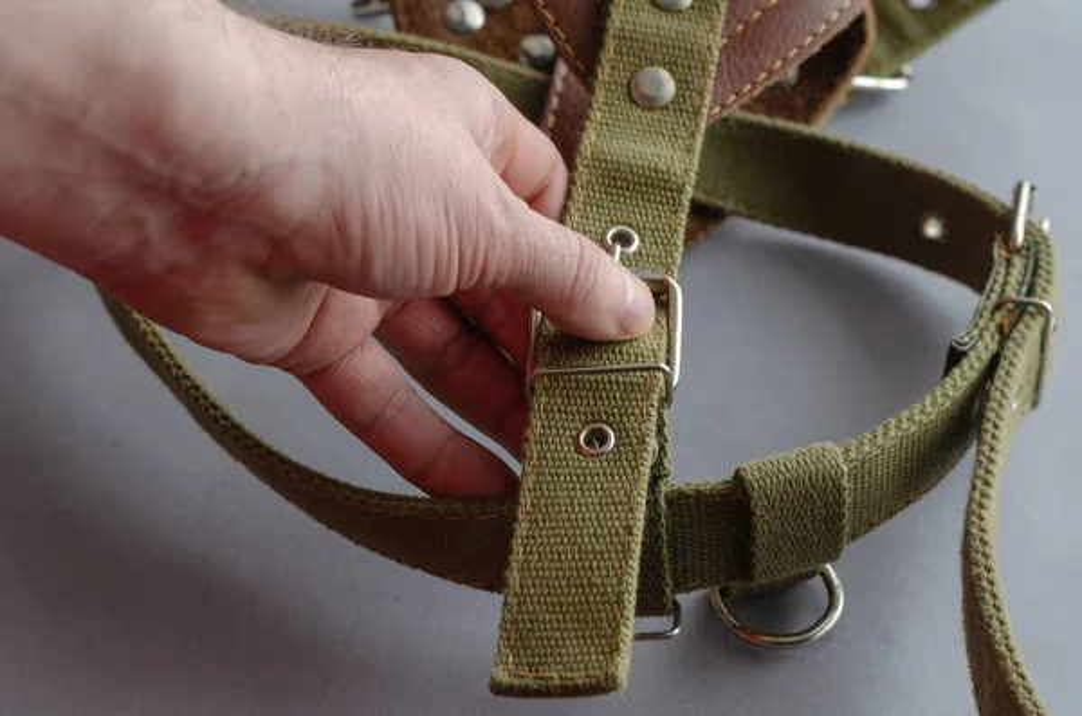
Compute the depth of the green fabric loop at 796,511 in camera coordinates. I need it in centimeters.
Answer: 43.9
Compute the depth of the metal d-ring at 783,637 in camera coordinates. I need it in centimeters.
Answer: 46.5
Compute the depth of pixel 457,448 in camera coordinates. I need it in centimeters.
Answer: 47.3
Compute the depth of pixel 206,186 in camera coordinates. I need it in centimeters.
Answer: 39.5
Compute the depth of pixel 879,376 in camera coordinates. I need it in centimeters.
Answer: 52.3
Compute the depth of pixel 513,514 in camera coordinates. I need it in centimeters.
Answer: 44.5
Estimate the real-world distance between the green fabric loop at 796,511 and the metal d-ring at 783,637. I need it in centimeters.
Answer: 4.3
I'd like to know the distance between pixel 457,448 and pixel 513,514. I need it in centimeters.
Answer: 3.5
